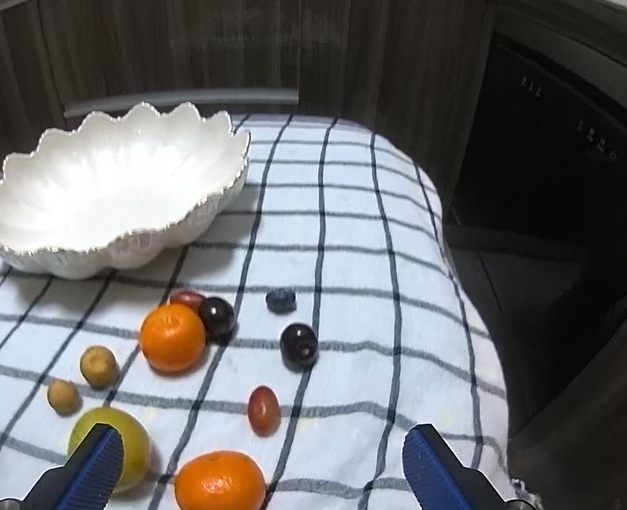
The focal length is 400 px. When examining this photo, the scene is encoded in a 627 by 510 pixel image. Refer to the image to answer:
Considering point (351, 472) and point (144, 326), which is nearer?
point (351, 472)

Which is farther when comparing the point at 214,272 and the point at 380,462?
the point at 214,272

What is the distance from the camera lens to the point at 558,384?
0.48 metres

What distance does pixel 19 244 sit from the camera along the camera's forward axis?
0.30 meters

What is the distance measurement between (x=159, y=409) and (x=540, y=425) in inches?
21.98

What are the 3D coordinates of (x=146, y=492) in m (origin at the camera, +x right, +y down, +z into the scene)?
(-0.090, 0.129, 0.175)

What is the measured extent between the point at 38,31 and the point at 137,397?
3.013 feet

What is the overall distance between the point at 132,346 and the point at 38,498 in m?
0.21

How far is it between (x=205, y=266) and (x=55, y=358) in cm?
14.5

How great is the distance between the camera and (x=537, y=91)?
54.6 centimetres

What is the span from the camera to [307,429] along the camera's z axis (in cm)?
21.7

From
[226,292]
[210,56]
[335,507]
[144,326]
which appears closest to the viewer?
[335,507]

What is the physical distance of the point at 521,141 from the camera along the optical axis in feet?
2.05

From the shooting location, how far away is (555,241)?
0.53 meters

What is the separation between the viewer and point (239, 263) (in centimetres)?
32.9

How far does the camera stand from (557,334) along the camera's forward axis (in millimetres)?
509

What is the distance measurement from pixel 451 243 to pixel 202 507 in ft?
3.02

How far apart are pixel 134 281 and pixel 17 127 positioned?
89.4 centimetres

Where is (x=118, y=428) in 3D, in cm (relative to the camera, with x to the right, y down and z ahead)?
(-9.7, 8.5, 16.7)

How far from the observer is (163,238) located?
277mm

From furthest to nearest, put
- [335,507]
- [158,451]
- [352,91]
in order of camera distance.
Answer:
[352,91] > [158,451] > [335,507]

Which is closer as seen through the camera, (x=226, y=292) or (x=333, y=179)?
(x=226, y=292)

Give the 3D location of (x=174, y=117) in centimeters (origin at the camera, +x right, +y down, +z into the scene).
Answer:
(-16.1, -17.1, 43.9)
